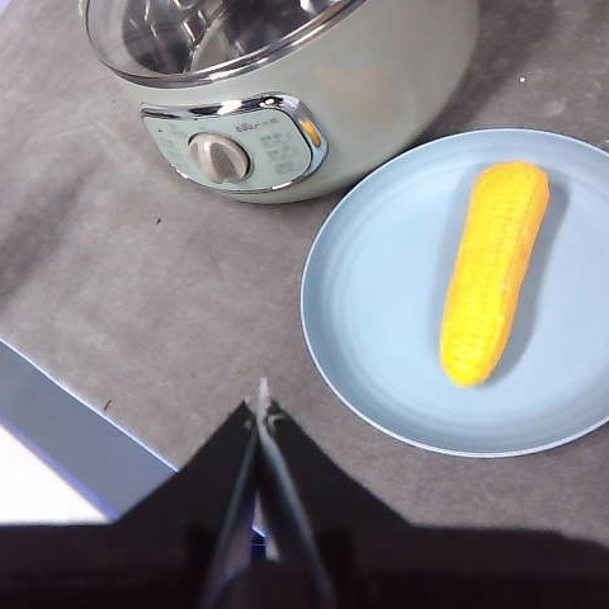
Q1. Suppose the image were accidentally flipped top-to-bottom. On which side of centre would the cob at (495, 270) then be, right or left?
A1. Right

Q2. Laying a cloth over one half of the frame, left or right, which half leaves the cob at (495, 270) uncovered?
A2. Left

